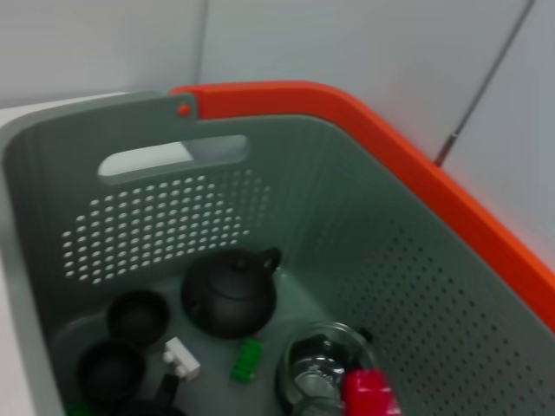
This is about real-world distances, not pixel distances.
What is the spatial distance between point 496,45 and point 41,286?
340mm

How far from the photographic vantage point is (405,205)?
0.373 m

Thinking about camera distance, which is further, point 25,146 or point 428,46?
point 428,46

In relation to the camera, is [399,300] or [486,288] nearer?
[486,288]

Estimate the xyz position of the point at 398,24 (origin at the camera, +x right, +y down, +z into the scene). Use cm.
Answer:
(8.3, -13.4, 38.1)

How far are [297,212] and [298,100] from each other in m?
0.108

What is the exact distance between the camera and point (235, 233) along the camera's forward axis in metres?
0.473

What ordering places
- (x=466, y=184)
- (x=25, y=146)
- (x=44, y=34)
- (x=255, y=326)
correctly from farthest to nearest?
(x=44, y=34) > (x=255, y=326) > (x=466, y=184) > (x=25, y=146)

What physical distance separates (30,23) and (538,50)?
0.487 meters

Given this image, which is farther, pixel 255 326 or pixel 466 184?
pixel 255 326

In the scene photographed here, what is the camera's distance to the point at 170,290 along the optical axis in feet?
1.510

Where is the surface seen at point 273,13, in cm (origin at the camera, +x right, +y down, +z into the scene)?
(-0.9, -19.5, 52.1)

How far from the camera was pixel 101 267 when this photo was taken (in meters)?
0.410

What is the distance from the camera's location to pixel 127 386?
380 mm

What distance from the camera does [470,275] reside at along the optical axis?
344 mm

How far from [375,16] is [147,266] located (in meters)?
0.271

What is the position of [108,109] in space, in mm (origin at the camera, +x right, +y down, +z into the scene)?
(-107, -63, 326)

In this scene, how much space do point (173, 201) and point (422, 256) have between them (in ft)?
0.633

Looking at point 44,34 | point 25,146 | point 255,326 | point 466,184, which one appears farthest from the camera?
point 44,34

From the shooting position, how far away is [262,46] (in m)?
0.549

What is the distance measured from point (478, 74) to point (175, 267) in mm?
286

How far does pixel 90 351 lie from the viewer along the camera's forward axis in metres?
0.382

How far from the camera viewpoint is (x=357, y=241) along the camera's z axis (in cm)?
42.4
